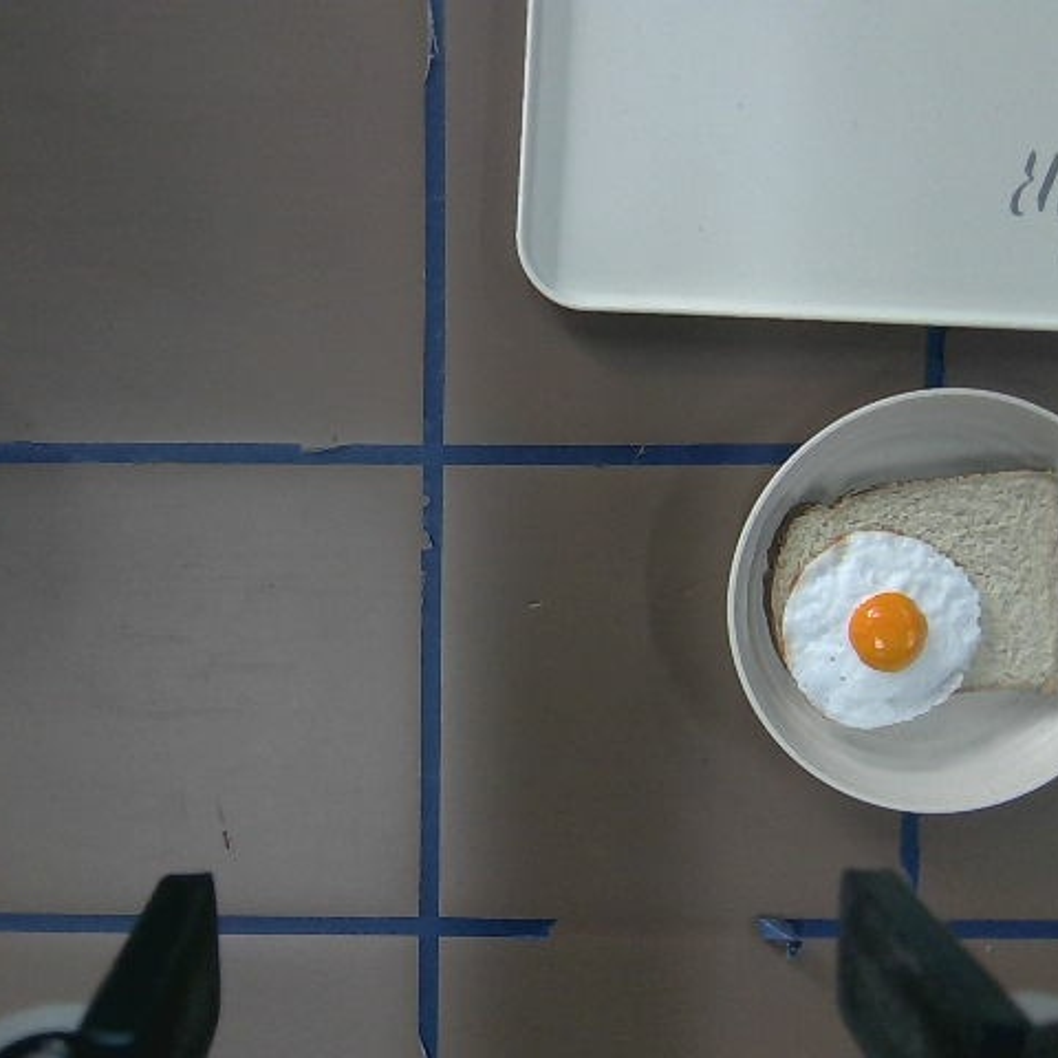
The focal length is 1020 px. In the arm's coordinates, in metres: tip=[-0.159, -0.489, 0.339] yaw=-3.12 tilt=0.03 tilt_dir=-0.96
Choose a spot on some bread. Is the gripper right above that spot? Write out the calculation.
Bread: at (995, 523)
Going straight down, the gripper lands at: (477, 592)
Error right in the picture ~ 0.243 m
Error up in the picture ~ 0.033 m
Picture right, in the arm's axes = (cos(yaw), sin(yaw)) = (cos(-3.12), sin(-3.12)) = (-1.000, -0.022)
Picture up, in the arm's axes = (-sin(yaw), cos(yaw)) = (0.022, -1.000)
Move = error right * picture right + error up * picture up = 0.243 * (-1.000, -0.022) + 0.033 * (0.022, -1.000) = (-0.242, -0.038) m
Goal = tip + move = (-0.159, -0.489) + (-0.242, -0.038) = (-0.401, -0.527) m
Length of the move = sqrt((-0.242)**2 + (-0.038)**2) = 0.245 m
Lined up (within 0.02 m)? 0.245 >= 0.02, so no
